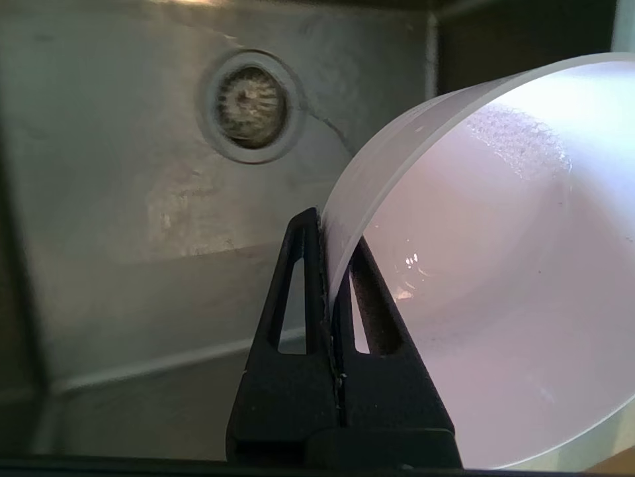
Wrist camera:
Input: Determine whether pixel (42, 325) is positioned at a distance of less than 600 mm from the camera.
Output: yep
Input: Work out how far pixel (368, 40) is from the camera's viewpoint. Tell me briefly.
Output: It's about 523 mm away.
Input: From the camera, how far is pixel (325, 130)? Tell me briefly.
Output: Its depth is about 515 mm.
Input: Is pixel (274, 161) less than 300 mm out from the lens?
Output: nope
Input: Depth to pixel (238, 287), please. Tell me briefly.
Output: It's roughly 480 mm from the lens.
